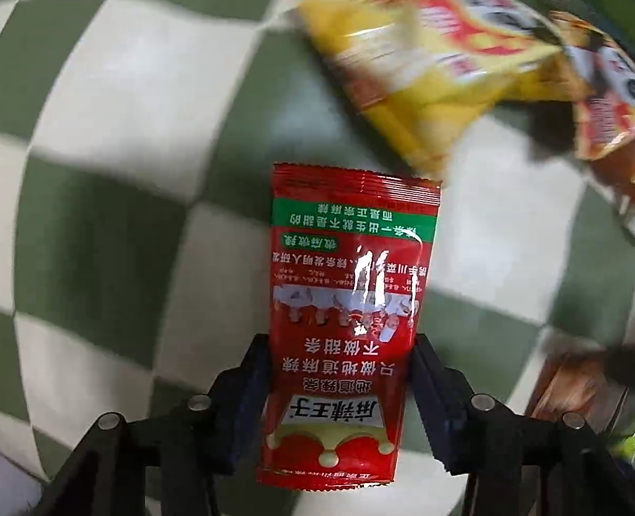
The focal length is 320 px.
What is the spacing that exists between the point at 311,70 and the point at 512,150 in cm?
8.3

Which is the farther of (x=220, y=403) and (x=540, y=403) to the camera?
(x=540, y=403)

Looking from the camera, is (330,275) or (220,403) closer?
(220,403)

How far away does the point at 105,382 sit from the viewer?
11.2 cm

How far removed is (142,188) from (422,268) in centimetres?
10.7

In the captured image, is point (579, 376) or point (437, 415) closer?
point (437, 415)

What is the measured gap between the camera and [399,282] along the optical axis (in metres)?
0.102

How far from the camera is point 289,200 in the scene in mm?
99

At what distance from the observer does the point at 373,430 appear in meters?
0.108

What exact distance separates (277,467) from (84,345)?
0.323ft

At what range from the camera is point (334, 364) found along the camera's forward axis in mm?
105

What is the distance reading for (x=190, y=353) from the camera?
11.2 cm

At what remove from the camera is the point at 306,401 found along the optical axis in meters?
0.107

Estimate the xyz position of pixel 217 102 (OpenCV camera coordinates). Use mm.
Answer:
(-38, -58, 105)

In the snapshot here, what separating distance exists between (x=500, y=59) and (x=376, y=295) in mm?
94

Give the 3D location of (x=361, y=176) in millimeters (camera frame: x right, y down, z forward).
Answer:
(14, -26, 98)

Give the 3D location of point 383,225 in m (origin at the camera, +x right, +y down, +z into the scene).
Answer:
(0.021, -0.010, 0.099)

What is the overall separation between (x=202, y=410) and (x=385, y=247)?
0.073m

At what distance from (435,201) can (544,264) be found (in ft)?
0.187

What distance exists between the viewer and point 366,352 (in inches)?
4.10

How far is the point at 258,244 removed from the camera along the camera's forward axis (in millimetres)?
111
